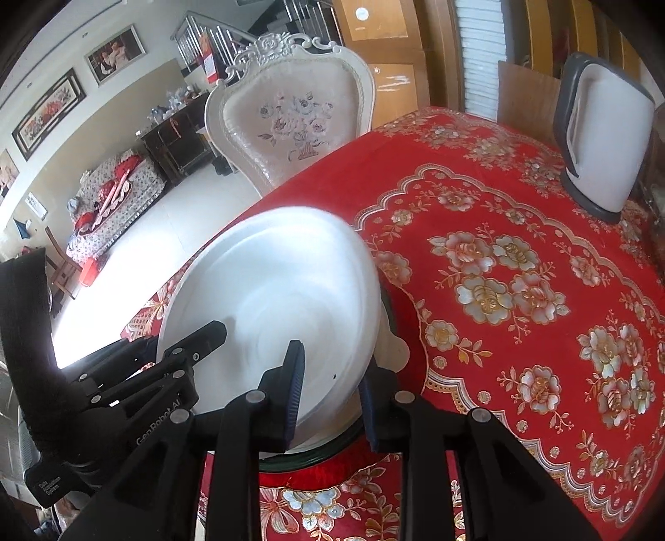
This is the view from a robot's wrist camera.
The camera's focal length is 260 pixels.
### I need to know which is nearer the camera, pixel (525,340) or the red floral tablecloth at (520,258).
Pixel (525,340)

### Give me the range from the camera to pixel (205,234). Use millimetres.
1742 mm

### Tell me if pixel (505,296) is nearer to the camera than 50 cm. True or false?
True

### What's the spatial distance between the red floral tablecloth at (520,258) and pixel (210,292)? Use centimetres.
30 cm

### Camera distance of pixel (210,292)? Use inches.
7 in

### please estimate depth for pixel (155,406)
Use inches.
3 in

